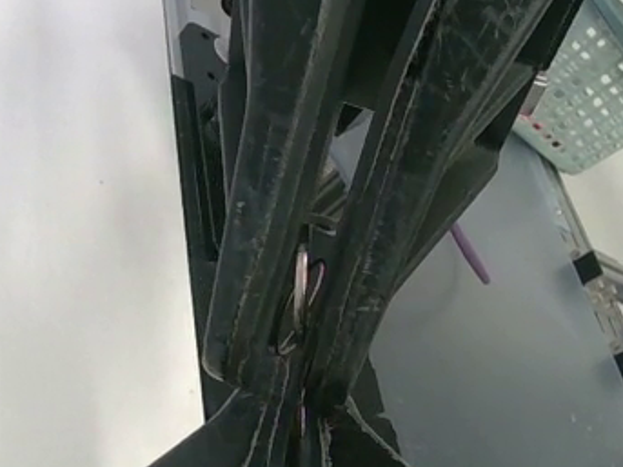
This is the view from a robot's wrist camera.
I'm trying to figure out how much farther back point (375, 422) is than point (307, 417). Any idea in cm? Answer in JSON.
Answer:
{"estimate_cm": 30.7}
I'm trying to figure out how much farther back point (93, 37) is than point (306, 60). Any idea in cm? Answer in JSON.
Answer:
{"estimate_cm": 34.1}
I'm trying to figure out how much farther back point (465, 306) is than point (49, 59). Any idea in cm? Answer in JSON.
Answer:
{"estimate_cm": 16.4}
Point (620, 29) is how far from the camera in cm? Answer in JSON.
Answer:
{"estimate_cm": 78.9}
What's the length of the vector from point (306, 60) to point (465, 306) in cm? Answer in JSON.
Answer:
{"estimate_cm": 49.2}
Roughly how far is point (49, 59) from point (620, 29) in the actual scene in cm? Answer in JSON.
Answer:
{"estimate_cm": 63.0}
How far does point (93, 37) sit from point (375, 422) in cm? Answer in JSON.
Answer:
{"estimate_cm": 28.7}
